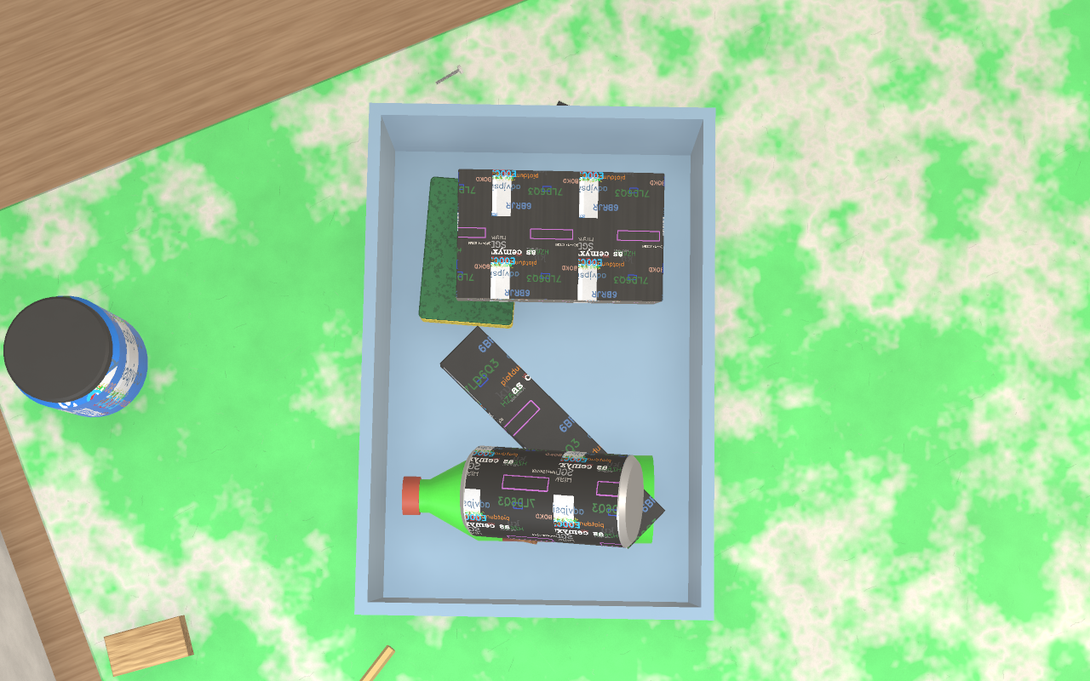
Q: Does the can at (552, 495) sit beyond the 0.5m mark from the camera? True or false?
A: true
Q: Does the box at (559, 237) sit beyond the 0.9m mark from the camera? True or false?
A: true
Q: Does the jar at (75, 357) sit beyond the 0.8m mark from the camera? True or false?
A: true
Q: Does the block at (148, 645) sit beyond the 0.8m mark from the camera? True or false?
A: true
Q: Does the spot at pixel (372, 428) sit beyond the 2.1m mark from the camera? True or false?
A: false
